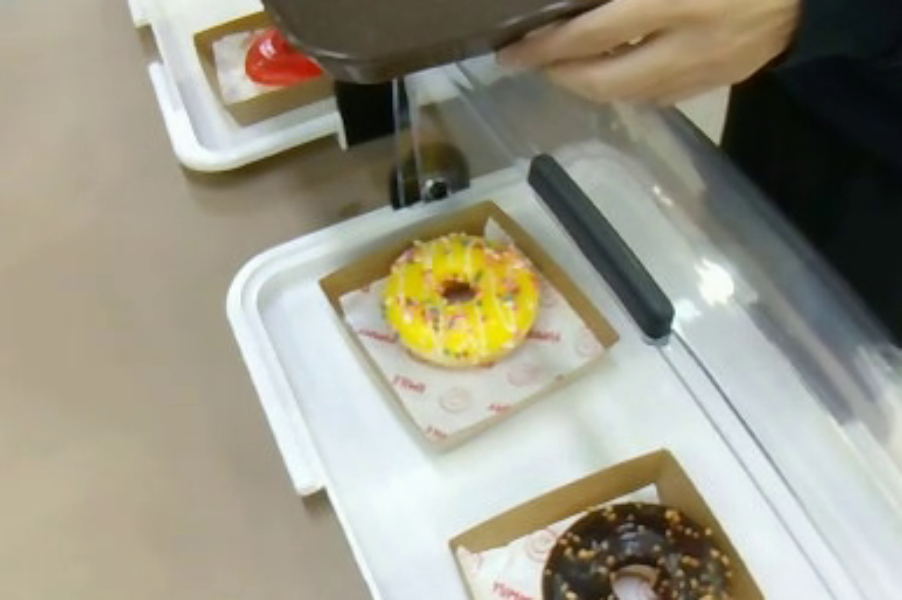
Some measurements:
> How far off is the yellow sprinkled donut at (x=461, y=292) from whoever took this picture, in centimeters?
50.8 centimeters.
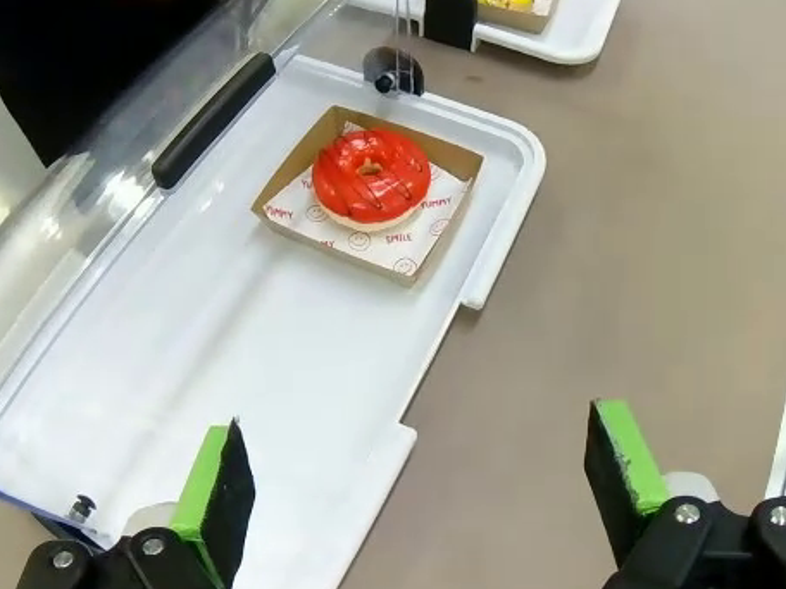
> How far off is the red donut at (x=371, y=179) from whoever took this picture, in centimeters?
47.5 centimeters.
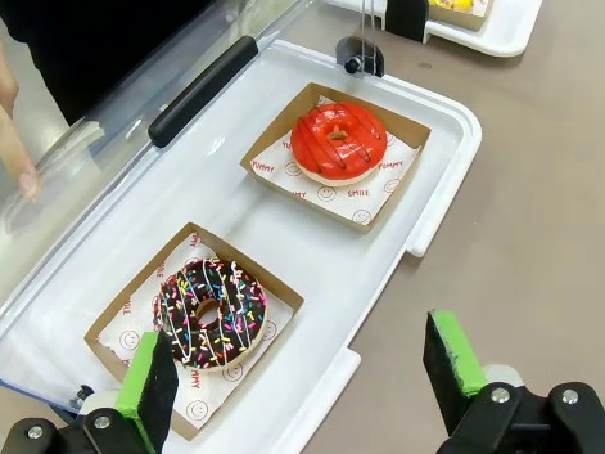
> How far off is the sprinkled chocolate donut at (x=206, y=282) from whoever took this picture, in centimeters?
37.0 centimeters.
